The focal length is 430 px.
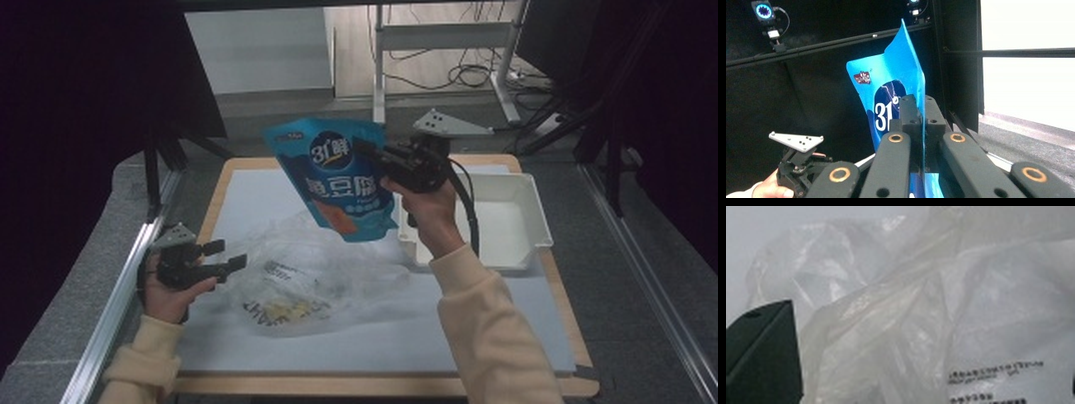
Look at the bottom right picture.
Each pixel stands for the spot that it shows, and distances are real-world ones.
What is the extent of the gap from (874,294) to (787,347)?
0.444ft

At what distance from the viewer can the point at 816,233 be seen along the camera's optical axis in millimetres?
270

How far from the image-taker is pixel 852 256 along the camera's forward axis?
26.3 cm

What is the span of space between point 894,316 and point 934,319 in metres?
0.022

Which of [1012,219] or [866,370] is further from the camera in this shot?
[1012,219]

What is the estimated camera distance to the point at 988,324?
241mm

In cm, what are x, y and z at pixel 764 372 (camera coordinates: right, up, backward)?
(-2.8, -1.4, -8.8)

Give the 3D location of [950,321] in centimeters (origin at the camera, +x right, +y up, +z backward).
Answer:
(2.7, -0.9, -23.5)

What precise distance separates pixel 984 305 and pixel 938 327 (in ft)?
0.118

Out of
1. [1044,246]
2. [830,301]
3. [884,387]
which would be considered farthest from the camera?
[1044,246]

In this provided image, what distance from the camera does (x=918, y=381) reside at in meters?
0.206

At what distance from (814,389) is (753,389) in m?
0.121

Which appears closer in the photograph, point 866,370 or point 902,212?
point 866,370

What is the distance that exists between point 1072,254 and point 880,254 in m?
0.121

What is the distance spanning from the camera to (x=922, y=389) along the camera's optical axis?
0.669 ft

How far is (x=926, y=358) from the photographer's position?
0.703 feet

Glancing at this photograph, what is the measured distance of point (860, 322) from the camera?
223mm

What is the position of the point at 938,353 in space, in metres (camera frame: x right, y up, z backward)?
(0.019, -0.024, -0.219)

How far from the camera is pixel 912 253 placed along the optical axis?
269mm

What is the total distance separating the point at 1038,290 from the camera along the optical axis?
0.259m

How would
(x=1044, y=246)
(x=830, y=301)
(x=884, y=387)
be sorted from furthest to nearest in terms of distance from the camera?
(x=1044, y=246) → (x=830, y=301) → (x=884, y=387)

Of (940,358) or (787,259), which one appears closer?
(940,358)

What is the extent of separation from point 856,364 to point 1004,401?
0.076 meters
